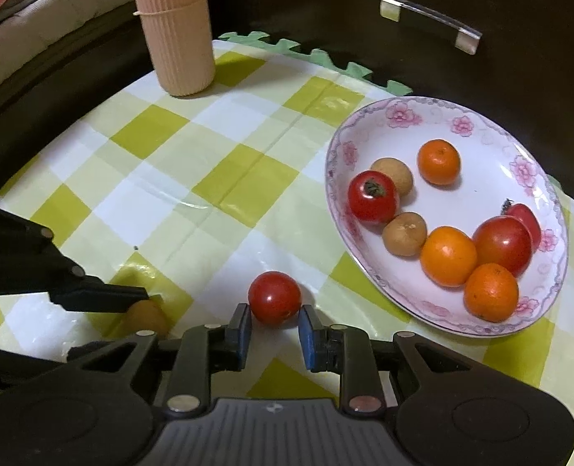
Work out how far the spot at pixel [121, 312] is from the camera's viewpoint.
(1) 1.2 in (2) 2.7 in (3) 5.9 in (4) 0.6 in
3

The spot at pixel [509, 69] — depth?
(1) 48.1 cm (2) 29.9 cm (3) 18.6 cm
3

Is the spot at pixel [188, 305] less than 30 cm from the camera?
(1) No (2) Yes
2

